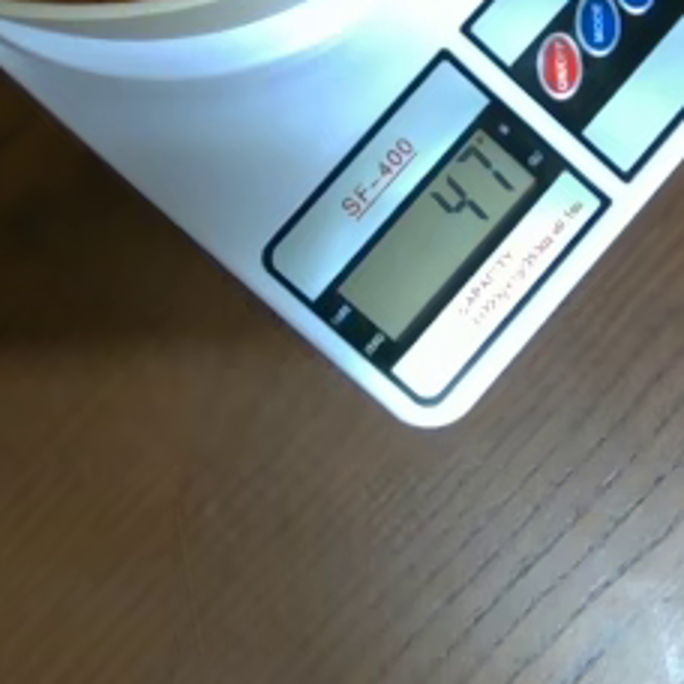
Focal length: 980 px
To tow the display near x=481, y=181 further from the centre of the photo, which side of it should the rope be tied to, right or left? Answer: right
Would the display near x=481, y=181 survive a crop that discards the right half of the image? Answer: no
